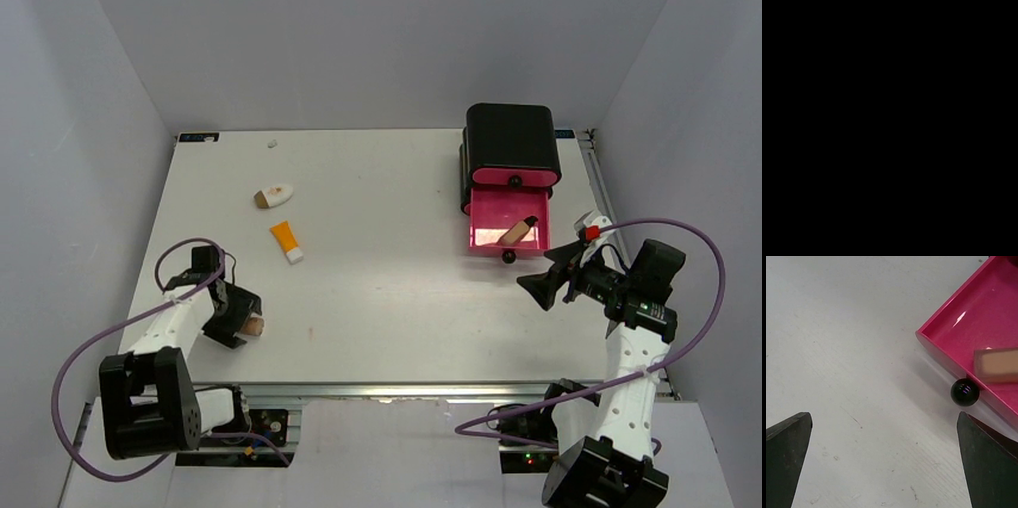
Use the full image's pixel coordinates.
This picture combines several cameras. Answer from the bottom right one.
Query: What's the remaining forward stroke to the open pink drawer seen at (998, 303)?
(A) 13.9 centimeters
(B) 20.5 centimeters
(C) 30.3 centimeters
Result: (B)
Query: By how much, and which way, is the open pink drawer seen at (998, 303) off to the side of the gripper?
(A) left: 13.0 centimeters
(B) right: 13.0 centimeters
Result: (B)
